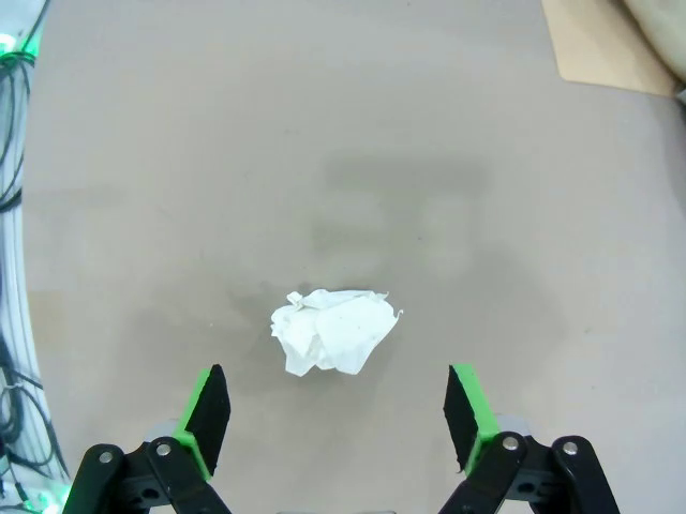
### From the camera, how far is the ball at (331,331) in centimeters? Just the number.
16.8

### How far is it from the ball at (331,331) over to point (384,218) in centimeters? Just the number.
6.2

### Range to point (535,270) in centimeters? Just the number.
18.7

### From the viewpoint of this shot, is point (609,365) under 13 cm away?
no

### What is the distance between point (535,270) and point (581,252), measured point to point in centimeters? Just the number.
3.0

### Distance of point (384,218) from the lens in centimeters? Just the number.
19.2

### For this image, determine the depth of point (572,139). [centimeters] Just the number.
17.8

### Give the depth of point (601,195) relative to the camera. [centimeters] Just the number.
18.0

